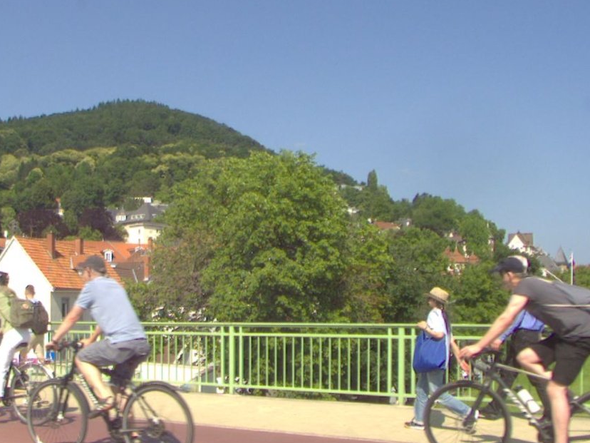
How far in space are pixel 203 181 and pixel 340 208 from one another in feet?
24.7

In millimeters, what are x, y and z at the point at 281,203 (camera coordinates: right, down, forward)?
(-686, -785, 33367)

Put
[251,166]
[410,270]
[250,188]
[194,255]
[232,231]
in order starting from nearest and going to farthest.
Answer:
1. [232,231]
2. [250,188]
3. [251,166]
4. [194,255]
5. [410,270]

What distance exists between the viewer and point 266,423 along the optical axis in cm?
795

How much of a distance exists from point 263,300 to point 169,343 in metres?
24.7

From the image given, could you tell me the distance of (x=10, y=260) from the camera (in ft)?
168

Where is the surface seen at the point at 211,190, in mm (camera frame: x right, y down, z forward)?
(-4393, -1626, 37525)

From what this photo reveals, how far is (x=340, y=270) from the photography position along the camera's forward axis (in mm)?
33188

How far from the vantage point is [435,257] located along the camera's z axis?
64144 mm

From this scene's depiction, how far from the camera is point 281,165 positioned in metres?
33.8

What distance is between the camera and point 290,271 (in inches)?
1216

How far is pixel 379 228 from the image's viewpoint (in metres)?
39.0

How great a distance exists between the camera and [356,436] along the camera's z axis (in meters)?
7.33

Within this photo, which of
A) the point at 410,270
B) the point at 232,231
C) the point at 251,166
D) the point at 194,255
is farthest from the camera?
the point at 410,270

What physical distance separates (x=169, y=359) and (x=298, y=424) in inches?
108

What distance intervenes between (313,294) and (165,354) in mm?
30385

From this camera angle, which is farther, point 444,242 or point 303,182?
point 444,242

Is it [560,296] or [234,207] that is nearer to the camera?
[560,296]

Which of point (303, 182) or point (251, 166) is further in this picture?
point (251, 166)

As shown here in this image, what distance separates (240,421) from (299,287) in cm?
2415

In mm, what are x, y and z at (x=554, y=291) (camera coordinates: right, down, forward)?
(1944, 539, 5886)

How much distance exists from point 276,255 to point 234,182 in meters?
6.16

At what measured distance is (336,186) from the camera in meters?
38.4
